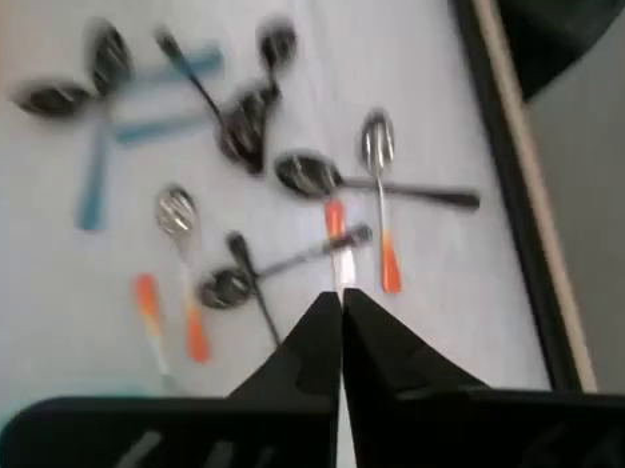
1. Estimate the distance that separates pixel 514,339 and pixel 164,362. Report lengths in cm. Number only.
33.2
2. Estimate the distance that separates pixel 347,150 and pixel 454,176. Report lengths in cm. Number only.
11.1
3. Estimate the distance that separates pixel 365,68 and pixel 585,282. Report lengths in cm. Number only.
120.3
